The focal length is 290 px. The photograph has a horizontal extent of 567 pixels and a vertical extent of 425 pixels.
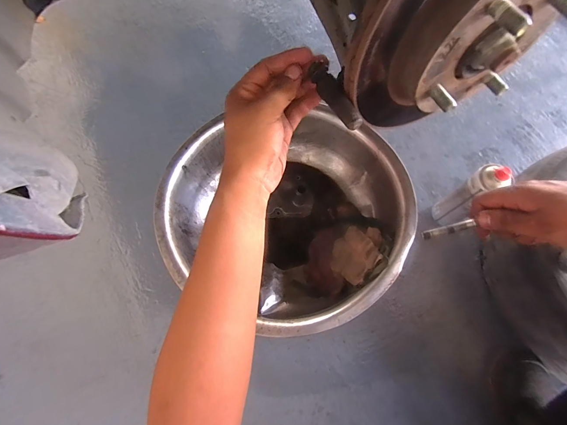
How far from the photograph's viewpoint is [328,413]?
0.605 metres

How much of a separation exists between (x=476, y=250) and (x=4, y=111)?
0.803 metres

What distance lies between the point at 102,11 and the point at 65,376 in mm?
1062

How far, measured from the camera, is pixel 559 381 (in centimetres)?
55.3

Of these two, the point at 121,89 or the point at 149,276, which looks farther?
the point at 121,89

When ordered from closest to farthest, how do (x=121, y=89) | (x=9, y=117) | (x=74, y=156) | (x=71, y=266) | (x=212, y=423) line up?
(x=9, y=117), (x=212, y=423), (x=71, y=266), (x=74, y=156), (x=121, y=89)

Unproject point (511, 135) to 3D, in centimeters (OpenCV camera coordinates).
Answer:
(63.4, -21.4, 82.0)

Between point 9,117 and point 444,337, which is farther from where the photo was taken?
point 444,337

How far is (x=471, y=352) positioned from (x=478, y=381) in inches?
2.24

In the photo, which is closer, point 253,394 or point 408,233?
point 408,233

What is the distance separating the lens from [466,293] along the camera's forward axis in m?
0.679

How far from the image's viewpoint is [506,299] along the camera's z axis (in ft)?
1.957

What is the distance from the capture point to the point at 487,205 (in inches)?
12.98

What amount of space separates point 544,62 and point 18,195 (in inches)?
52.09

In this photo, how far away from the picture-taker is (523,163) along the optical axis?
0.806 m

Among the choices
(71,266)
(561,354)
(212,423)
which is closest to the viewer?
(212,423)

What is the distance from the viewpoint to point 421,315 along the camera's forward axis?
68.6 centimetres

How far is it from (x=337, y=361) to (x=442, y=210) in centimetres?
42.7

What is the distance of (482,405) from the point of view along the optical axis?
0.613m

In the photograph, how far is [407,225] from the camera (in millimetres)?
570

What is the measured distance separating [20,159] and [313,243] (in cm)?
60.8

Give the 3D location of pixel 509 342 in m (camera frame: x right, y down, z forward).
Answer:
(0.478, 0.274, 0.625)

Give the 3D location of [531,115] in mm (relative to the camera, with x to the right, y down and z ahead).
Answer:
(719, -282, 855)
